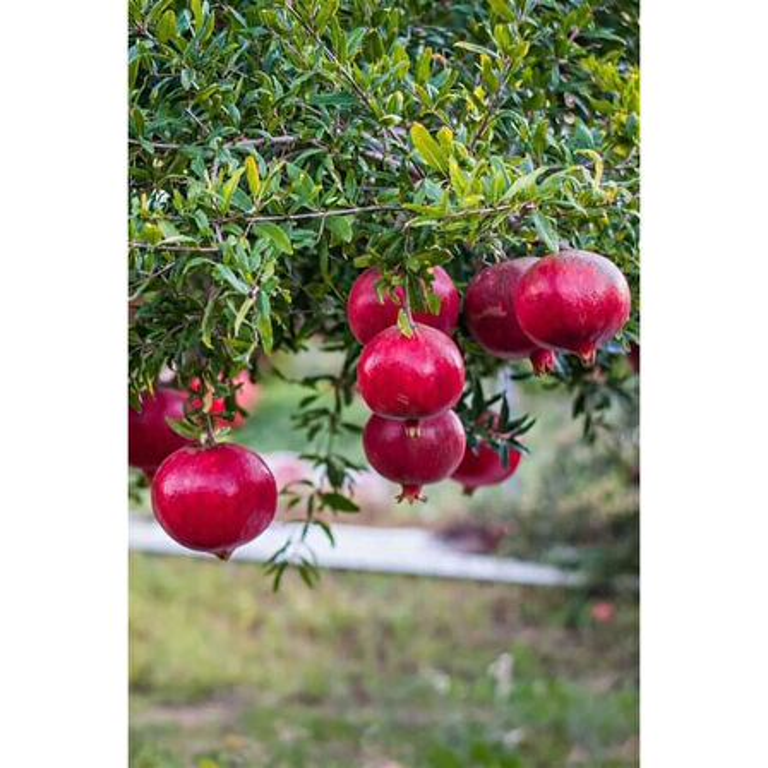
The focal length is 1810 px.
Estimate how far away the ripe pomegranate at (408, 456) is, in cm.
135.0
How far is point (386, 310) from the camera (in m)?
1.292
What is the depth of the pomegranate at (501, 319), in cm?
135.6
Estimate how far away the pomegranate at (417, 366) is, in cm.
122.5
